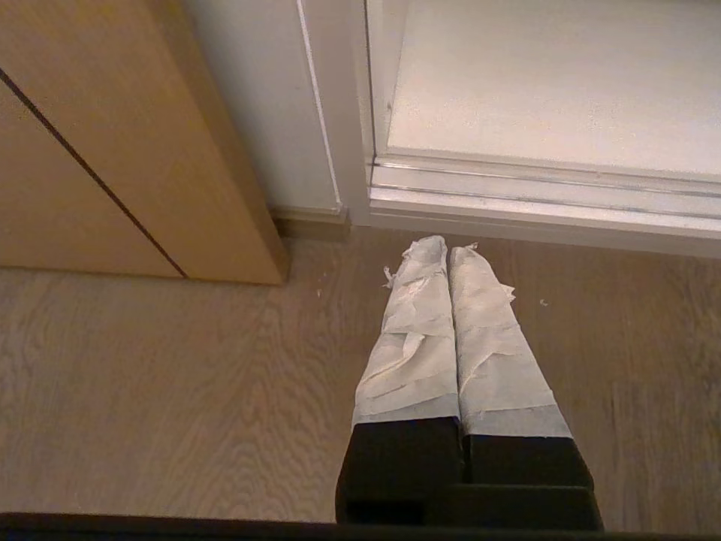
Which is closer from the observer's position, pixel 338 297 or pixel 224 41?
pixel 224 41

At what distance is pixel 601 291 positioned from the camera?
28.87 inches

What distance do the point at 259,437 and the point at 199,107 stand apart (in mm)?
442

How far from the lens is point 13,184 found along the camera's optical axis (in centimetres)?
56.2

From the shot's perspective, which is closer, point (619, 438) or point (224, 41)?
point (224, 41)

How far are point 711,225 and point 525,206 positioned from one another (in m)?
0.283

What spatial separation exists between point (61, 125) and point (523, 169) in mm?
604

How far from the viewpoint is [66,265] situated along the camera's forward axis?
75.0 cm

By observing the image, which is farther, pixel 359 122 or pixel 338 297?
pixel 338 297

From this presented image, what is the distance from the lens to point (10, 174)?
0.544 m

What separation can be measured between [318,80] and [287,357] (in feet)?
1.263

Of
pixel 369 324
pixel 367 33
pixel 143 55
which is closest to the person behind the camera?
pixel 143 55

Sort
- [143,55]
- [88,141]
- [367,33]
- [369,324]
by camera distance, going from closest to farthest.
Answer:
[143,55] < [88,141] < [367,33] < [369,324]

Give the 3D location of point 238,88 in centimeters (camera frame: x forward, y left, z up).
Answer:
(55.1, 13.4, 20.1)

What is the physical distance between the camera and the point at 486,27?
891 mm

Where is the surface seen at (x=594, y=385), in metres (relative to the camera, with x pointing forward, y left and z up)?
(0.672, -0.337, -0.166)

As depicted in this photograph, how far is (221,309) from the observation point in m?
0.757

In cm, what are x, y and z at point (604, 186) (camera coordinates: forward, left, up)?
(73.4, -38.3, 13.1)

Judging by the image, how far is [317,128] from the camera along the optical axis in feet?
1.973

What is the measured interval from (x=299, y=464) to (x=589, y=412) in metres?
0.407

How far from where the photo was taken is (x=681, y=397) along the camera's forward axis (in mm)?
656

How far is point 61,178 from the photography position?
0.539 metres

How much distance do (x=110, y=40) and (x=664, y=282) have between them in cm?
78.0
